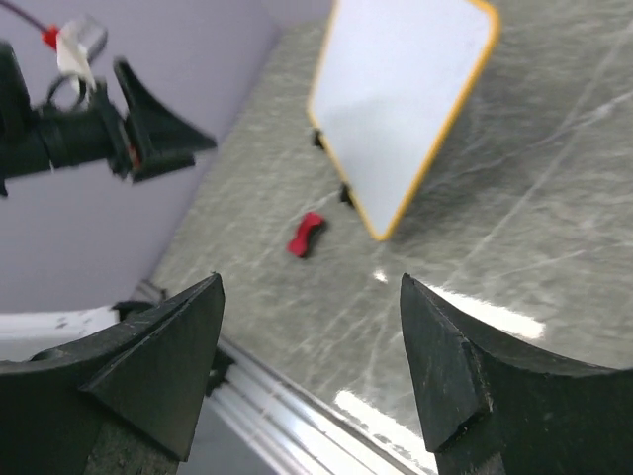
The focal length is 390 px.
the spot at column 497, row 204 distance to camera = 455 millimeters
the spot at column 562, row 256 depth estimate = 391 millimeters
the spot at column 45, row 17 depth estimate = 672 millimeters
